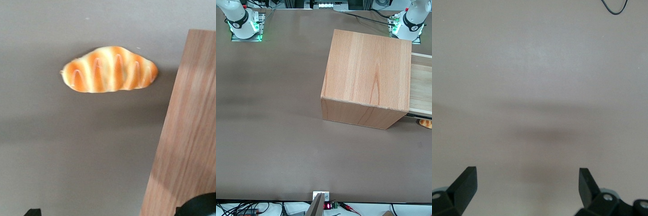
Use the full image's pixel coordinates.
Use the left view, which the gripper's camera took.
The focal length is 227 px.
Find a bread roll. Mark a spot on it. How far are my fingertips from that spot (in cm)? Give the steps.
Where the fingertips would meet: pixel (107, 200), depth ≈ 16.3 cm
Bread roll: pixel (109, 70), depth ≈ 29.9 cm
Forward = object depth − fingertip depth = 29.9 − 16.3 = 13.6 cm
Right of the fingertips ≈ -0.6 cm
Down from the fingertips ≈ -12.9 cm
Total distance = √(forward² + right² + down²) = √(13.6² + (-0.6)² + (-12.9)²) = 18.8 cm
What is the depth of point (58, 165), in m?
0.38
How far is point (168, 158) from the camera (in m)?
0.19
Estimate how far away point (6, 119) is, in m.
0.33
